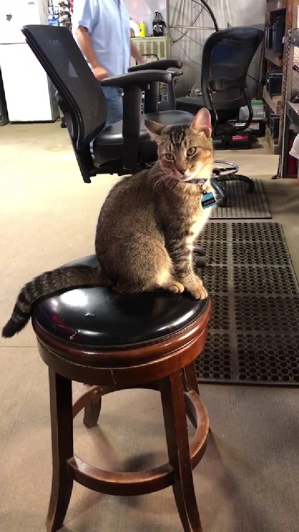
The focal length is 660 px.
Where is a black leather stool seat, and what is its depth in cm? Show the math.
Pixel: (115, 315)
Edge pixels: (32, 315), (200, 315)
Size in the image = 200 - 32 = 168 px
Actual size ≈ 43.2 cm
Distance = focal length * actual size / size in the image = 660 * 43.2 / 168 = 169.7 cm
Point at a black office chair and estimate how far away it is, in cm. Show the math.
Pixel: (92, 104)
Edge pixels: (31, 26), (153, 161)
Size in the image = sqrt((153 - 31)^2 + (161 - 26)^2) = 182 px
Actual size ≈ 72.1 cm
Distance = focal length * actual size / size in the image = 660 * 72.1 / 182 = 261.5 cm
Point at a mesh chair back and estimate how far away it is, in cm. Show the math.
Pixel: (69, 81)
Edge pixels: (43, 25), (96, 135)
Size in the image = sqrt((96 - 43)^2 + (135 - 25)^2) = 122 px
Actual size ≈ 47.6 cm
Distance = focal length * actual size / size in the image = 660 * 47.6 / 122 = 257.5 cm
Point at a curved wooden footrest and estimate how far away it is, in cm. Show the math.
Pixel: (142, 476)
Edge pixels: (72, 475), (208, 432)
Size in the image = sqrt((208 - 72)^2 + (475 - 432)^2) = 143 px
Actual size ≈ 39.3 cm
Distance = focal length * actual size / size in the image = 660 * 39.3 / 143 = 181.4 cm
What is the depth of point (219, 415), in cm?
213.1
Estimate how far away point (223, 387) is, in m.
2.222
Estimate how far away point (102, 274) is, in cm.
183.5
